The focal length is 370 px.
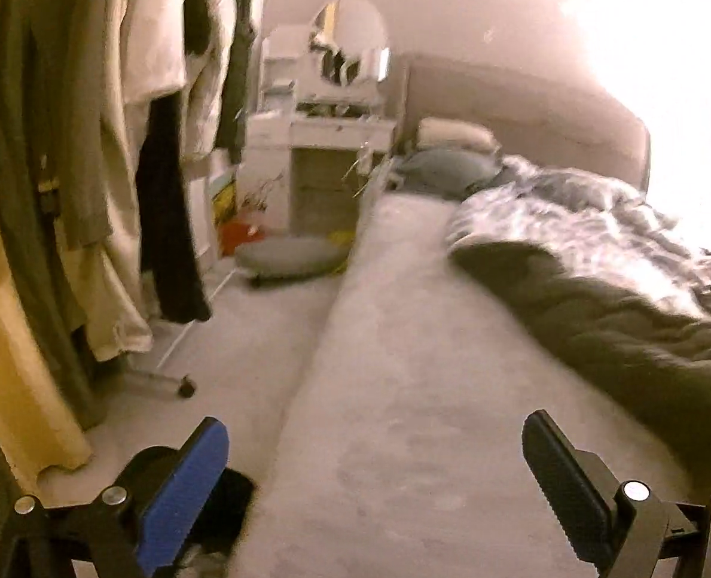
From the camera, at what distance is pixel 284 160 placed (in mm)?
1706

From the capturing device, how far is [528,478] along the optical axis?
0.916ft

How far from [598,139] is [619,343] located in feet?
5.82

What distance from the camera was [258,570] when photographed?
0.678ft

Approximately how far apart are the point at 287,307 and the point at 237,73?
85.5 cm

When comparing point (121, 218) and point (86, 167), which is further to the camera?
point (121, 218)

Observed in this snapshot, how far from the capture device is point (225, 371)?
1.03m

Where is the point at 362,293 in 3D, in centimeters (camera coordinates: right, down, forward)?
(1.2, 0.7, 60.1)

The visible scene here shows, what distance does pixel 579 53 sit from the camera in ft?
4.93

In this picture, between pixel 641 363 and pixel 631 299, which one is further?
pixel 631 299

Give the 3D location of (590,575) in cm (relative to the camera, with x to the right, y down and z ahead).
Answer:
(18.4, 22.6, 17.7)

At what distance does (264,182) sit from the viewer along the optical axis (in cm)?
176.2

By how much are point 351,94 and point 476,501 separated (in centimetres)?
195.7

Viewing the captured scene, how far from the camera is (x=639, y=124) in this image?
59.28 inches

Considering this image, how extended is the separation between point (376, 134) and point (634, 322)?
4.790 feet

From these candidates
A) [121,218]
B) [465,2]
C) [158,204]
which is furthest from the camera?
[465,2]

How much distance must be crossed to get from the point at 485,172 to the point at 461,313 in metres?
0.93

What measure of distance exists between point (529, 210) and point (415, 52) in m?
1.16

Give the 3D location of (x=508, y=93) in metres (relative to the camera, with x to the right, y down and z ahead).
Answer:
(0.766, -1.020, 1.575)

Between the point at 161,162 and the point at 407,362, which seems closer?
the point at 407,362

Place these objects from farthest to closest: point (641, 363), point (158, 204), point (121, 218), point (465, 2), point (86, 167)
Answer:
point (465, 2)
point (158, 204)
point (121, 218)
point (86, 167)
point (641, 363)

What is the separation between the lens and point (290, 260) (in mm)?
1527

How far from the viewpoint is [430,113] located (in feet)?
5.39
